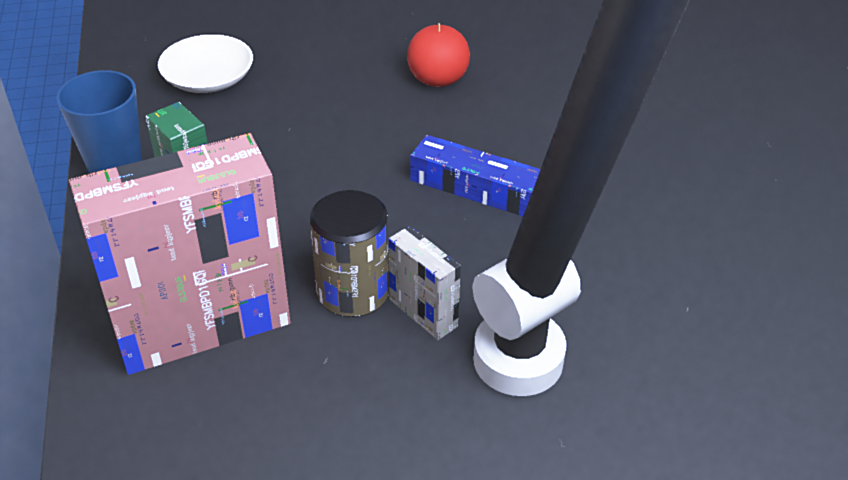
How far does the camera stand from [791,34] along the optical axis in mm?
1400

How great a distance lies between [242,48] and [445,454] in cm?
66.0

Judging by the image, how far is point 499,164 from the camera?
113.2cm

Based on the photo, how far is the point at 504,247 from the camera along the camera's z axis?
3.585ft

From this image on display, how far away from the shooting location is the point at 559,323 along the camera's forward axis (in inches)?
39.96

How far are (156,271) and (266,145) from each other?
13.91 inches

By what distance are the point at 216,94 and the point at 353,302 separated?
42.6 cm

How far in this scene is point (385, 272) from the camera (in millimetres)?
1002

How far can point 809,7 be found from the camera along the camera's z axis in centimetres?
145.2

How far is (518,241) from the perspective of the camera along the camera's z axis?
841 millimetres

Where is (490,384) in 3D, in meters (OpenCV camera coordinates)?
(0.062, 0.135, 0.950)

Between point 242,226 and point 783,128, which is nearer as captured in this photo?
point 242,226

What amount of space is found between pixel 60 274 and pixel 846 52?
3.395 feet

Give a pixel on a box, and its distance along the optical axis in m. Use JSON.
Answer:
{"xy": [186, 249], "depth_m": 0.892}

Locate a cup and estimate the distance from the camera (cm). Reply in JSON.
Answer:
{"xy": [104, 129], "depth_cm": 109.0}

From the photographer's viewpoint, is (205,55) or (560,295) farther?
(205,55)

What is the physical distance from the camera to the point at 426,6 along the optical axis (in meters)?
1.45

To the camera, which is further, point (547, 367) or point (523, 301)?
point (547, 367)

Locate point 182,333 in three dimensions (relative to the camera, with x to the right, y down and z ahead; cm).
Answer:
(-22.7, 8.8, 95.7)
